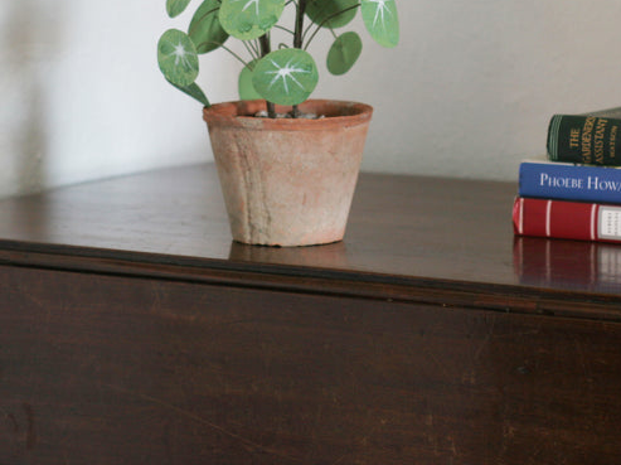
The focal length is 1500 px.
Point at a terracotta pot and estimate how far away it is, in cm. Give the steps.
Location: (287, 169)
Opposite edges: (218, 175), (359, 164)
Span in the image = sqrt((359 - 218)**2 + (175 - 164)**2) = 141 px
Real span ~ 9.5 cm
Depth = focal length * real span / span in the image = 1500 * 9.5 / 141 = 101.1 cm
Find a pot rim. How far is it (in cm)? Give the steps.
Location: (309, 106)
Opposite edges: (202, 115), (372, 115)
Span in the image = 372 - 202 = 170 px
Real span ~ 11.9 cm
Depth = focal length * real span / span in the image = 1500 * 11.9 / 170 = 105.0 cm
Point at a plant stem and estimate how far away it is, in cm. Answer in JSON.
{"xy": [300, 27], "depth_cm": 103.0}
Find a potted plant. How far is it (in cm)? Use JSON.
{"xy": [275, 58], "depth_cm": 97.8}
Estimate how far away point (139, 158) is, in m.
1.37
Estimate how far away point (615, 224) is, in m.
1.00
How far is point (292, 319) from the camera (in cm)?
94.5
